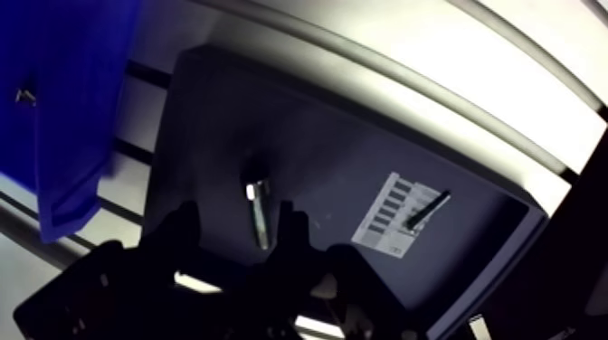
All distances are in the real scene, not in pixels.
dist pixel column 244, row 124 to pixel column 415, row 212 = 106 millimetres
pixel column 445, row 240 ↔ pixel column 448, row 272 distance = 28 millimetres
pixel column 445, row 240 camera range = 198 millimetres
